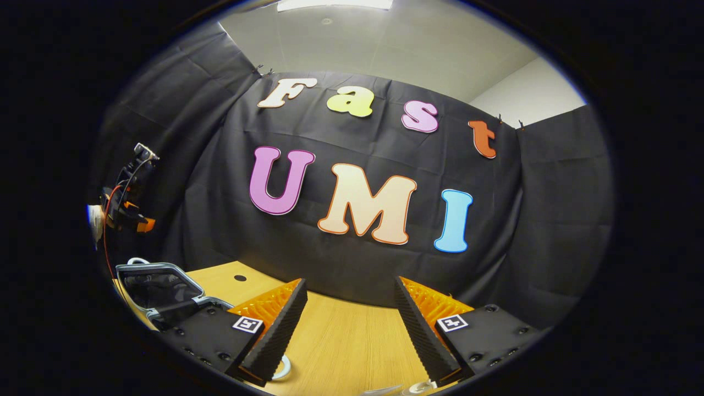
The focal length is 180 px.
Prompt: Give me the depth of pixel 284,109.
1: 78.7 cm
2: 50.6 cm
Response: 1

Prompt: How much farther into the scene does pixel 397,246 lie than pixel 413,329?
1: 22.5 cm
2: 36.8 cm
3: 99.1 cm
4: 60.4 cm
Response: 4

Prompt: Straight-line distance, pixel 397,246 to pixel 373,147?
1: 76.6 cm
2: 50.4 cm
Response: 2

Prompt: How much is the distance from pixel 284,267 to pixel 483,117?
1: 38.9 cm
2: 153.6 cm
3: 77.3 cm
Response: 2

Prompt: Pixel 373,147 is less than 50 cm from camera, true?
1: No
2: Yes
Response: 1

